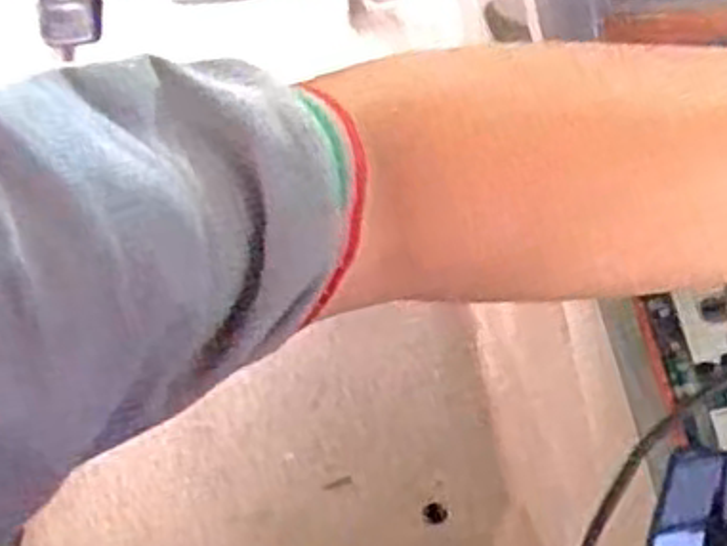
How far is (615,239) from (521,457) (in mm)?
548

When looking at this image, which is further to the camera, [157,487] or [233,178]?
[157,487]

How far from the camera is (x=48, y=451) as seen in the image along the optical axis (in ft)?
0.964

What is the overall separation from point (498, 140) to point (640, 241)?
55mm

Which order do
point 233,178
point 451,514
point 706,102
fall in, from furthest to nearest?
point 451,514 → point 706,102 → point 233,178

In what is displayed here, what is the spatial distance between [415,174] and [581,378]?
1.803 feet

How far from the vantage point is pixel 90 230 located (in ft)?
0.906

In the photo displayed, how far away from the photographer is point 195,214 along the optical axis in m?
0.289

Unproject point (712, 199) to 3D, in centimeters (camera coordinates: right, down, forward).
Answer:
(10.8, -2.3, 34.2)

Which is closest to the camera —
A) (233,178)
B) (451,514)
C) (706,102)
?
(233,178)

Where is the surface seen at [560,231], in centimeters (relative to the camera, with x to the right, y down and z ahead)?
(6.3, -1.3, 35.4)

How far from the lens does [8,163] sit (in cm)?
26.7

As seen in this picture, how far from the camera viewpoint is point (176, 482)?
0.938 metres

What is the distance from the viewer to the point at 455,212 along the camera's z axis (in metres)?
0.354

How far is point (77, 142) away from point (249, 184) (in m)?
0.043

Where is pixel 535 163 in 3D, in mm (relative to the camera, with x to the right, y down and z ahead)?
(54, -34, 348)

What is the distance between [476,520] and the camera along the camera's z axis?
870 millimetres

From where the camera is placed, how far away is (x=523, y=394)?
886 millimetres

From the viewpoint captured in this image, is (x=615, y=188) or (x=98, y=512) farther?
(x=98, y=512)

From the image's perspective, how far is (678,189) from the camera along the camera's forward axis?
0.344 meters

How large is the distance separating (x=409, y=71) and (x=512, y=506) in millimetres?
578

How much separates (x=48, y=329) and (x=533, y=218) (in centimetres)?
15.4

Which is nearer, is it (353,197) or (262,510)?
(353,197)
